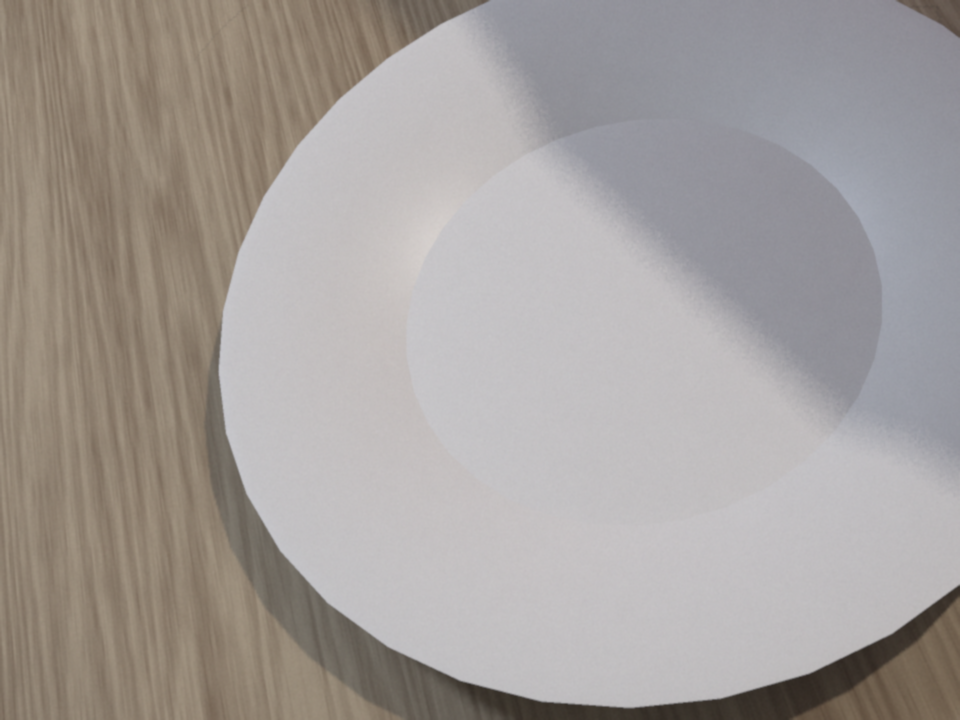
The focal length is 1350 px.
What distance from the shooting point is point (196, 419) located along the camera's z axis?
0.303 meters

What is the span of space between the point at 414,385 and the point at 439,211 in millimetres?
45

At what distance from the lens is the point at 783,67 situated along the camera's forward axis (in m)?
0.301

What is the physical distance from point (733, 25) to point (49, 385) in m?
0.180

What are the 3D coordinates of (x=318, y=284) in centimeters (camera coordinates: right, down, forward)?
(-3.6, -1.7, 29.9)

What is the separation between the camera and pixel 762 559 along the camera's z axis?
24.5cm

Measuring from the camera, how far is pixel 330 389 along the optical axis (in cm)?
28.5

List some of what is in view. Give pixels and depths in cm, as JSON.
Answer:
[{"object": "plate", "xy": [617, 344], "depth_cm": 28.3}]

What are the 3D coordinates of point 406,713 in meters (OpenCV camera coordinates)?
(-0.014, 0.068, 0.257)

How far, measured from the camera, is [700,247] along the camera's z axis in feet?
0.951

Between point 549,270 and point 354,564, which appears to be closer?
point 354,564

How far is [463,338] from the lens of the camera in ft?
0.959

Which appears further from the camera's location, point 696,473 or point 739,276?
point 739,276

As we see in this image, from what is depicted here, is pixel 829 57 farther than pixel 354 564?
Yes

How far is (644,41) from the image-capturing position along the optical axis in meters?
0.313

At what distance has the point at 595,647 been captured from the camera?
0.791 feet

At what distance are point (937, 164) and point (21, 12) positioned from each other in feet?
0.850

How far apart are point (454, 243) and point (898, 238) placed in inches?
3.79
